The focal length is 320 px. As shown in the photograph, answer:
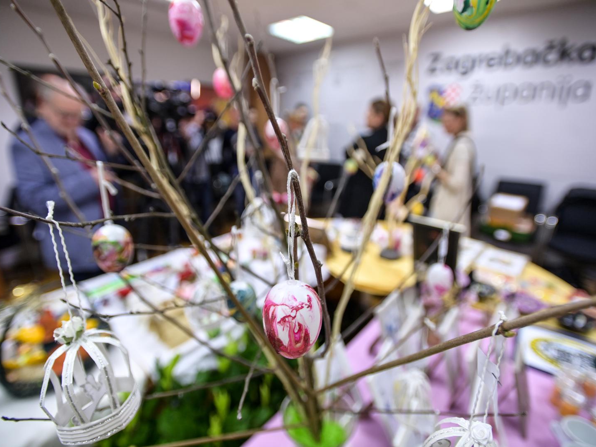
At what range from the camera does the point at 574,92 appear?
299 cm

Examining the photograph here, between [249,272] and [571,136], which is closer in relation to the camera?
[249,272]

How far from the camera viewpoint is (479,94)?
3.56 m

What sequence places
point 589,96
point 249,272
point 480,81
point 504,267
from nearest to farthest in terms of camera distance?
point 249,272, point 504,267, point 589,96, point 480,81

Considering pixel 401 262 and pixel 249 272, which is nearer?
pixel 249 272

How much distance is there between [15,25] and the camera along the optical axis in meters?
3.19

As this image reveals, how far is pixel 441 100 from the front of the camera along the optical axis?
3730 millimetres

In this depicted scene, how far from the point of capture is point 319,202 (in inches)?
178

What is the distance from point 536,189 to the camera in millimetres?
3206

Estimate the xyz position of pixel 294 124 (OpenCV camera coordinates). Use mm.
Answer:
(-22, -593, 1893)

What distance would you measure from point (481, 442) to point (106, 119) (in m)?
3.53

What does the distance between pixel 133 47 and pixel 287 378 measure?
438 centimetres

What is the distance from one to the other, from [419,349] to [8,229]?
3.62m

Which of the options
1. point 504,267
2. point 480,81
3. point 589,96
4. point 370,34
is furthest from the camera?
point 370,34

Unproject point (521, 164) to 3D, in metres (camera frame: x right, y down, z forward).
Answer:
(2.43, -0.64, 3.43)

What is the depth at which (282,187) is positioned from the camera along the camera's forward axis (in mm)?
2105

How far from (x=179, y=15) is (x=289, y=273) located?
58 cm

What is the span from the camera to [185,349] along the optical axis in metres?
1.02

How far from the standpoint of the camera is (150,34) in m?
4.12

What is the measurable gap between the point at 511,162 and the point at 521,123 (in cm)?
41

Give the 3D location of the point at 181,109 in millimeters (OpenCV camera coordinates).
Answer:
(-1183, -1157, 3206)

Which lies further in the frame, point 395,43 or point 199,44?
point 199,44

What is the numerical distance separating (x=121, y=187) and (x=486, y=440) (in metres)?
2.87
